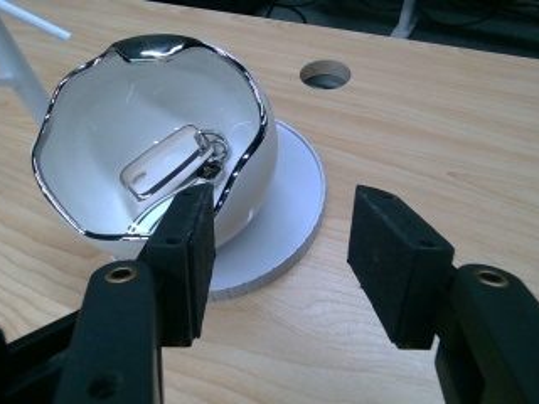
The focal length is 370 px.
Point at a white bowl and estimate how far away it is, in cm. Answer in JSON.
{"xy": [159, 120], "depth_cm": 26.5}
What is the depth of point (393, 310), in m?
0.079
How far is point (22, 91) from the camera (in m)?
0.265
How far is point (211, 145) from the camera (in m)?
0.258
